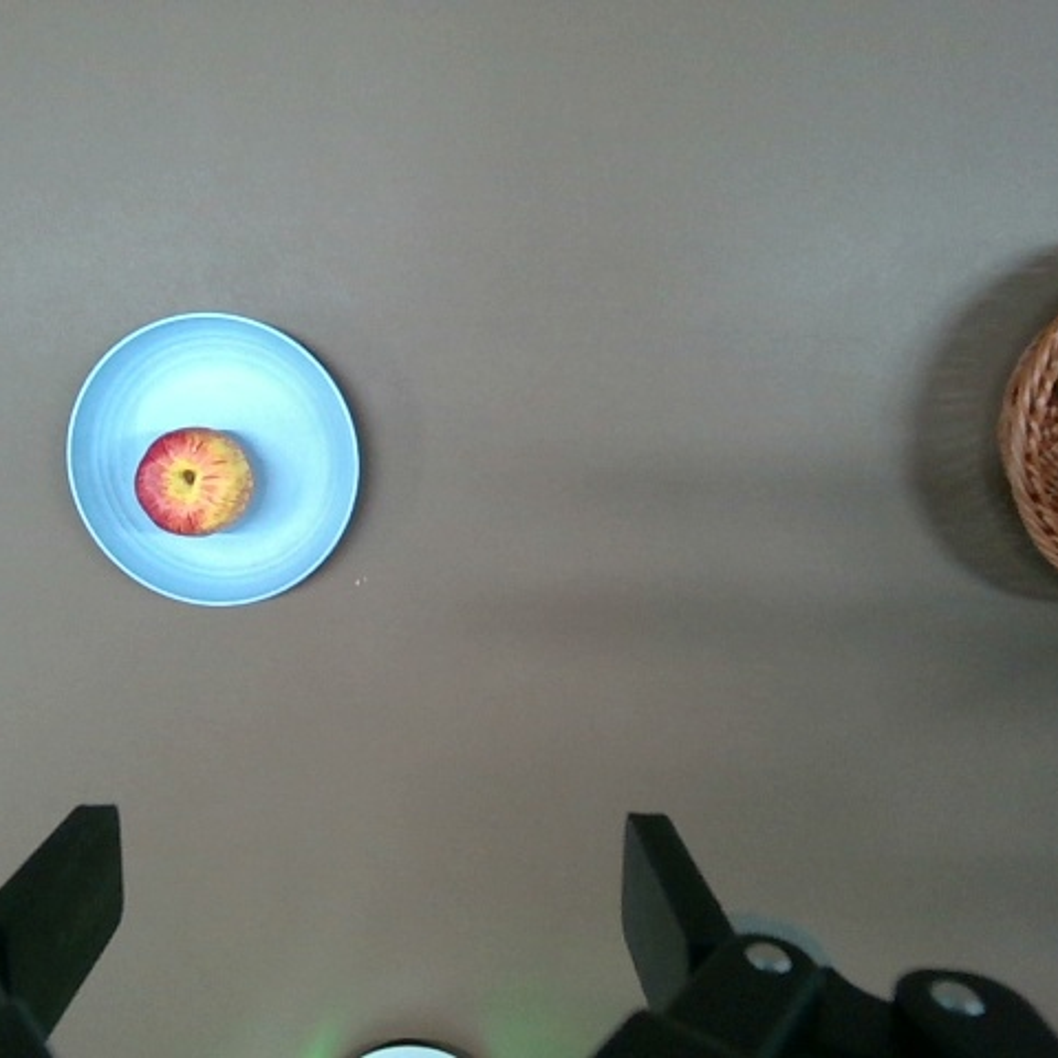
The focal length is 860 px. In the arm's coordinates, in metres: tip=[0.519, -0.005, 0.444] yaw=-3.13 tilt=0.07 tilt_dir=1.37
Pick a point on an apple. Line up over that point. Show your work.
Apple: at (192, 472)
Spot straight below the gripper: (423, 525)
Offset right in the image ≈ -0.142 m
Offset up in the image ≈ 0.046 m
Image right, in the arm's axes = (cos(yaw), sin(yaw)) = (cos(-3.13), sin(-3.13)) = (-1.000, -0.012)
Image up, in the arm's axes = (-sin(yaw), cos(yaw)) = (0.012, -1.000)
Move = offset right * image right + offset up * image up = -0.142 * (-1.000, -0.012) + 0.046 * (0.012, -1.000) = (0.143, -0.044) m
New position = tip + move = (0.519, -0.005) + (0.143, -0.044) = (0.662, -0.049) m
Distance to move = sqrt(0.143^2 + (-0.044)^2) = 0.150 m
Lined up before moving (within 0.02 m)? 0.150 >= 0.02, so no
